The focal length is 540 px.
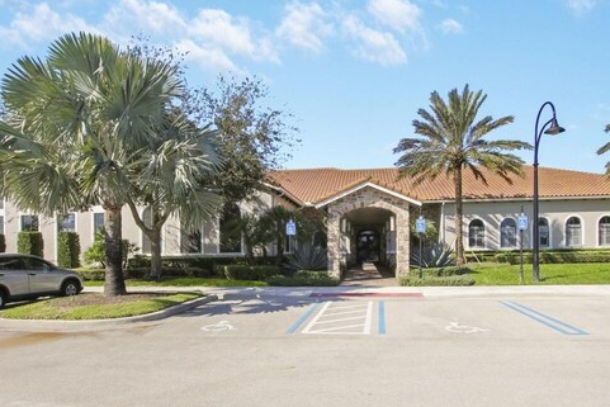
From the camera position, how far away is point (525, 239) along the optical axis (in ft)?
105

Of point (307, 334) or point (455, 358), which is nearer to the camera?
point (455, 358)

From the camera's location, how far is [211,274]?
24.6 m

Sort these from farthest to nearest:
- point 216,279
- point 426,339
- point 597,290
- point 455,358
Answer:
point 216,279
point 597,290
point 426,339
point 455,358

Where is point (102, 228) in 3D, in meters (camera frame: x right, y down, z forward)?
(-10.32, 1.29, 27.83)

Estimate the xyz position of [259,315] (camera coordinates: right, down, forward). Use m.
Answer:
(-1.14, 2.78, 13.57)

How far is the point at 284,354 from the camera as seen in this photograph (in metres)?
8.90

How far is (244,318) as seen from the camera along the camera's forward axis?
509 inches

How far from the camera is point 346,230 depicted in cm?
3024

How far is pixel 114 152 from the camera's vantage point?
44.9 feet

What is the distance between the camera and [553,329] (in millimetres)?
11123

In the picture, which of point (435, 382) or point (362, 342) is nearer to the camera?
point (435, 382)

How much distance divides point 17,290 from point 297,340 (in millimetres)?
9097

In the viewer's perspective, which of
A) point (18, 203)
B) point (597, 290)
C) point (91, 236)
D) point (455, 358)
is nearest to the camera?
point (455, 358)

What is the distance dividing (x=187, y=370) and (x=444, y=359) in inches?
153

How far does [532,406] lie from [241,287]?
1509cm

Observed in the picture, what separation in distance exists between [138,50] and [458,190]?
17.6 m

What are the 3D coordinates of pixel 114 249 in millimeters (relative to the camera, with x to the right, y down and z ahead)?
(-5153, 1237, 14819)

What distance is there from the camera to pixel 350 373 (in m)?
7.55

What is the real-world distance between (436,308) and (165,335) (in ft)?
24.0

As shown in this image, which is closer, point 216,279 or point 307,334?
point 307,334

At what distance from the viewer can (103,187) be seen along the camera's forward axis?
13282 millimetres

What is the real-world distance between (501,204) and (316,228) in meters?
12.1
